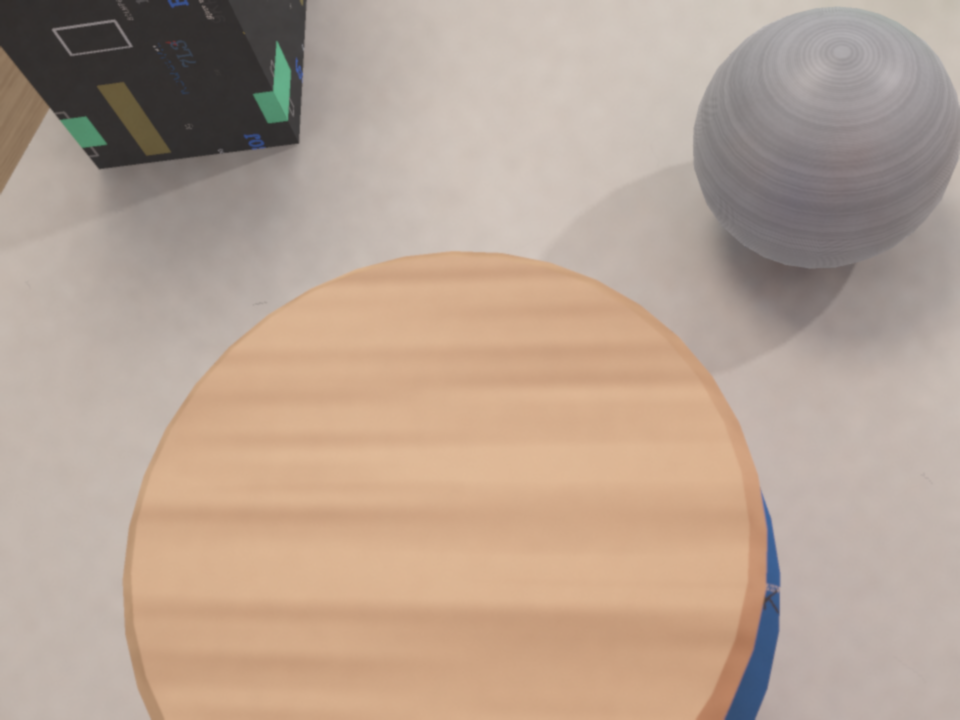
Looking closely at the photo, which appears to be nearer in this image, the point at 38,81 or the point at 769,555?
the point at 769,555

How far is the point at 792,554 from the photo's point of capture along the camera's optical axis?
0.26 meters

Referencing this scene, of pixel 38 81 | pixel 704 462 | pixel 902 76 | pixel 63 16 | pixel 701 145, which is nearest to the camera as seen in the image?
pixel 704 462

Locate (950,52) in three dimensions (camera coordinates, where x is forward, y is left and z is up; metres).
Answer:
(0.319, -0.145, 0.095)

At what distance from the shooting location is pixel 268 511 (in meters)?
0.12

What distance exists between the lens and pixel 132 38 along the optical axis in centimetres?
29.7

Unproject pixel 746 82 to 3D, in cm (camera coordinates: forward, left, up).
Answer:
(25.3, -6.5, 6.8)

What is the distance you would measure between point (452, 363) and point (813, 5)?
0.868ft

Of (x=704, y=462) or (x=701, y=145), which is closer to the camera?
(x=704, y=462)

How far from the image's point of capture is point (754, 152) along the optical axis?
25.0 centimetres

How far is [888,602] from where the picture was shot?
0.25m

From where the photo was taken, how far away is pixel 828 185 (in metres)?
0.24

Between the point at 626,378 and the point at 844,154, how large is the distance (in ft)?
0.48

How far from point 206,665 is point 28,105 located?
64.14 inches

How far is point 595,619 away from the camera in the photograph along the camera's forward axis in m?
0.11

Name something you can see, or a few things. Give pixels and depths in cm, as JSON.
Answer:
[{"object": "ball", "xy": [827, 137], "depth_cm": 24.1}]

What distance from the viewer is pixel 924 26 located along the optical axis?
32.5 cm

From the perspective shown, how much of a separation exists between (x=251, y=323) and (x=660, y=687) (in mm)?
232
